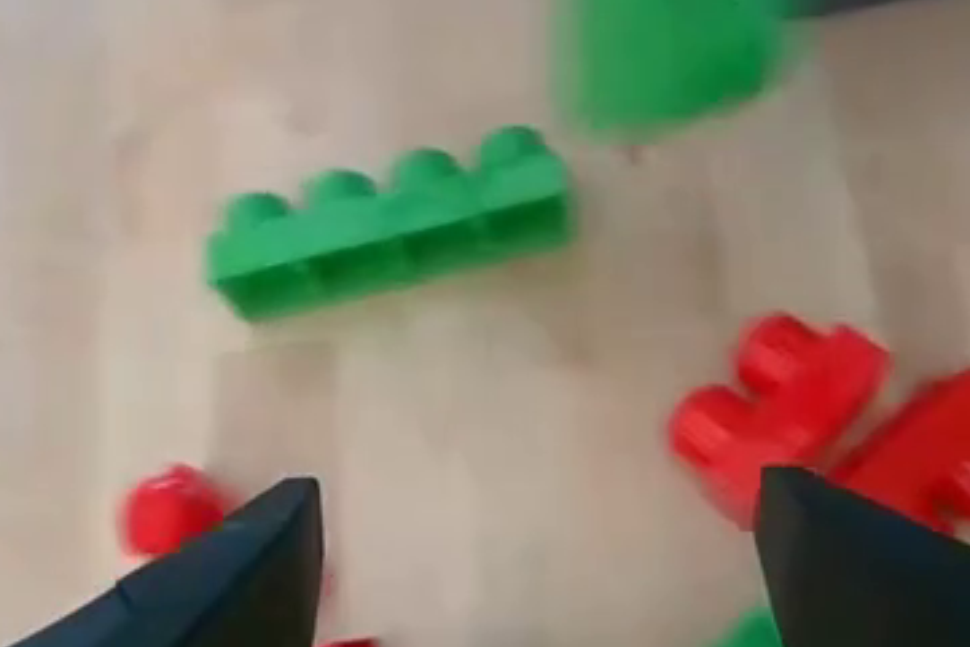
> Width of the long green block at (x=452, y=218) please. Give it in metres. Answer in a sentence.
Measured across, the long green block at (x=452, y=218) comes to 0.037 m.
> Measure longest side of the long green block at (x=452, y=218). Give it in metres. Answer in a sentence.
The longest side of the long green block at (x=452, y=218) is approximately 0.125 m.
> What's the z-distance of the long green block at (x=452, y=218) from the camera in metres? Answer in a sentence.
The camera depth at the long green block at (x=452, y=218) is 0.290 m.
